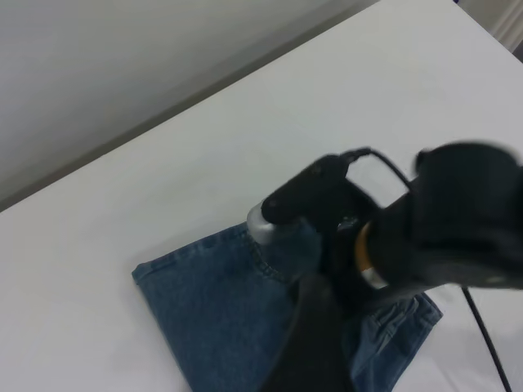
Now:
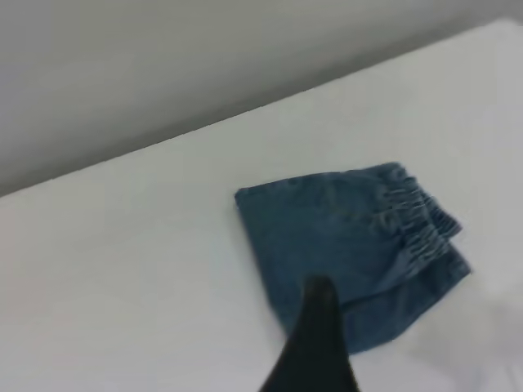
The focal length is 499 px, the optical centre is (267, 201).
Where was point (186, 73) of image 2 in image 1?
[34, 104]
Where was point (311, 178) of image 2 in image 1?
[233, 232]
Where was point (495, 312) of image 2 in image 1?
[475, 361]
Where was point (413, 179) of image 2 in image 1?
hidden
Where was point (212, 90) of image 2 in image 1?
[77, 117]
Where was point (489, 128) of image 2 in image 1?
[427, 124]
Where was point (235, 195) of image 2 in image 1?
[134, 274]
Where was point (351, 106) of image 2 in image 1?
[265, 117]
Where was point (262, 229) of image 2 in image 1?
[179, 317]
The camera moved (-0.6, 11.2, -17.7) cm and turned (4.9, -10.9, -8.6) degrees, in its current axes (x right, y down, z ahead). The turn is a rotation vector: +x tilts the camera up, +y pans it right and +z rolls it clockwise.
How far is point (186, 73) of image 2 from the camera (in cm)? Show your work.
Match in image 1: (34, 104)
Lens distortion: small
Without the rotation = (34, 104) rotated by (-4.9, 10.9, 8.6) degrees = (156, 128)
Parallax in y = 128 - 73 = 55 px
Pixels from centre = 128 - 201 = -73 px
Depth = (focal length × move down - pixels from centre × move ahead) / parallax = (499 × 11.2 - (-73) × (-17.7)) / 55 = (5588.8 - 1292.1) / 55 = 4296.7 / 55 = 78.1 cm
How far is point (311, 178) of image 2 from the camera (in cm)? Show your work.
Match in image 1: (233, 232)
Lens distortion: small
Without the rotation = (233, 232) rotated by (-4.9, 10.9, 8.6) degrees = (321, 277)
Parallax in y = 277 - 178 = 99 px
Pixels from centre = 277 - 201 = 76 px
Depth = (focal length × move down - pixels from centre × move ahead) / parallax = (499 × 11.2 - 76 × (-17.7)) / 99 = (5588.8 - (-1345.2)) / 99 = 6934 / 99 = 70.0 cm
